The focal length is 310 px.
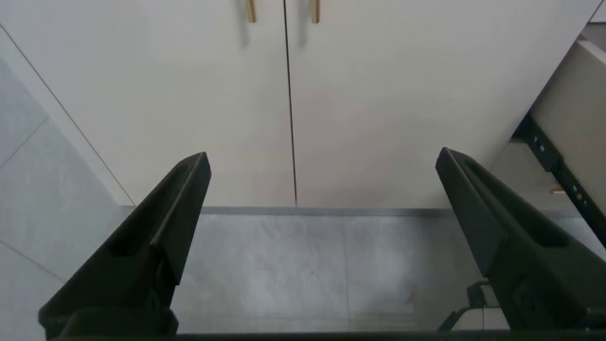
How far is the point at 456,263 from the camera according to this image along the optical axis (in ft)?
2.603

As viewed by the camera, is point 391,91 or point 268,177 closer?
point 391,91

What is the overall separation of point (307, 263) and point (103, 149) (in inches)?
21.43

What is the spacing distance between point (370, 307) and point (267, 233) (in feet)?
1.103

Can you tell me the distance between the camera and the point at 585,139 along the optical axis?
44.0cm

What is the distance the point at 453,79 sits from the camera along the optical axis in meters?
0.488

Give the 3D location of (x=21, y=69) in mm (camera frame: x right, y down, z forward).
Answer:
(-450, -168, 481)

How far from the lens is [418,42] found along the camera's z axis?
442 millimetres

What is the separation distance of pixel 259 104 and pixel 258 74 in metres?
0.060

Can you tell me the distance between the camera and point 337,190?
28.48 inches

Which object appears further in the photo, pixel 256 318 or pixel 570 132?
pixel 256 318

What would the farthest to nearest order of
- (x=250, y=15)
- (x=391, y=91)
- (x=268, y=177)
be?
(x=268, y=177)
(x=391, y=91)
(x=250, y=15)

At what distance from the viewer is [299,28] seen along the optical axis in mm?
430

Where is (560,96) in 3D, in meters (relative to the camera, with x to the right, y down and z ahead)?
(0.419, -0.126, 0.482)

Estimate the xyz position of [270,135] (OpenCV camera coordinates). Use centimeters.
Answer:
(-6.0, -7.4, 58.9)

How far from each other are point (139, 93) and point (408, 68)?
17.54 inches

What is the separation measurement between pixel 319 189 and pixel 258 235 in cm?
25.9

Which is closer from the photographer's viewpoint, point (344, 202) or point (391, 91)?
point (391, 91)

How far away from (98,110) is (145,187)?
223 millimetres

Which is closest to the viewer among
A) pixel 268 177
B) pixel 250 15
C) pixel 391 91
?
pixel 250 15

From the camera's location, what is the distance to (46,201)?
1.824 feet

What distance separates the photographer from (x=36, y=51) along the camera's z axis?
45.5 cm

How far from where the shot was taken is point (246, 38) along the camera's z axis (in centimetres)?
44.1
